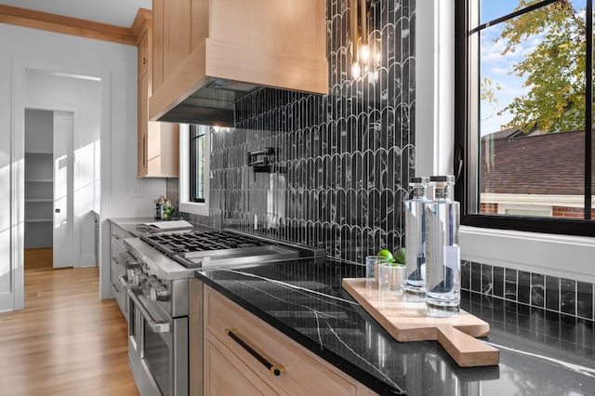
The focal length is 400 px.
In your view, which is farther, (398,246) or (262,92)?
(262,92)

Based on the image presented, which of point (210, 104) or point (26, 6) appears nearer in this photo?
point (210, 104)

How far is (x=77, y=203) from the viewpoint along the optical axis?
19.2 ft

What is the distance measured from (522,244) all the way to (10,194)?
440 centimetres

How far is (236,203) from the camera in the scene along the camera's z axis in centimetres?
271

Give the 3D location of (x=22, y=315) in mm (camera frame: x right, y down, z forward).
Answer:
(-2489, 1065, 3613)

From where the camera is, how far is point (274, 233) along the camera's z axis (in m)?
2.21

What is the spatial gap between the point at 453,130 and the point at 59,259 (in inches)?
236

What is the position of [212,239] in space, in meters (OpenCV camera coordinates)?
(-0.47, 0.23, 2.23)

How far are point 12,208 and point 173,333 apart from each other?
11.1 ft

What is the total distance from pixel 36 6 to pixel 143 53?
1.00 metres

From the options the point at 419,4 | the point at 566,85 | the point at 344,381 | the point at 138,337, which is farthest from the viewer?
the point at 138,337

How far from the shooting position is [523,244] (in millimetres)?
1062

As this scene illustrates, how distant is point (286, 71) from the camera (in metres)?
1.70

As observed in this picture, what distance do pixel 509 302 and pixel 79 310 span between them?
387cm

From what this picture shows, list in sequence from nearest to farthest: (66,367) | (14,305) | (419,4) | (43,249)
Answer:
1. (419,4)
2. (66,367)
3. (14,305)
4. (43,249)

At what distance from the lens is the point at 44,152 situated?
23.4 feet

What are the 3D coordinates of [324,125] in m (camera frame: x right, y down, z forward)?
(0.12, -0.33, 1.81)

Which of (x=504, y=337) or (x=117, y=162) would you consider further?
(x=117, y=162)

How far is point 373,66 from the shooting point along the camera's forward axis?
1.55m

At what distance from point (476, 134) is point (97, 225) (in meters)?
5.82

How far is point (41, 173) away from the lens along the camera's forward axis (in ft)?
23.9

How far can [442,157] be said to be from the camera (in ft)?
4.33
